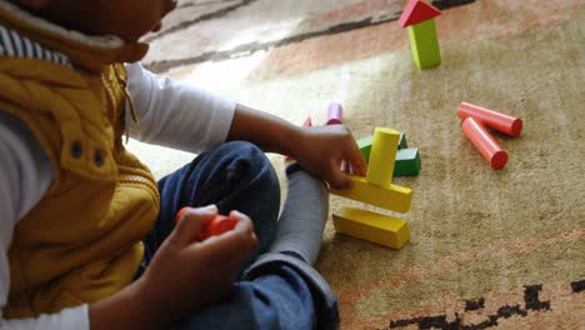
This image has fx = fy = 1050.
Judging by the image, how wide do you think the green wooden block at (425,44) is?

Roughly 3.1 cm

Quick question, how long is the red cylinder block at (491,119)?

Roughly 6.4 cm

Teleop here, how wide is the red cylinder block at (491,119) so I can set the jaws?

Roughly 1.6 cm

What is the longest measurement of the yellow wooden block at (378,194)?

Roughly 7.1 cm

